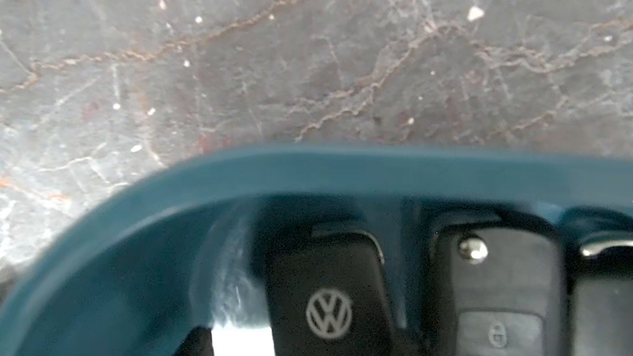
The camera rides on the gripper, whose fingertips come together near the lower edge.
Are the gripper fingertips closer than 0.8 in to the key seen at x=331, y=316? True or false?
true
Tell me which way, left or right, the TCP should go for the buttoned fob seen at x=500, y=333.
right
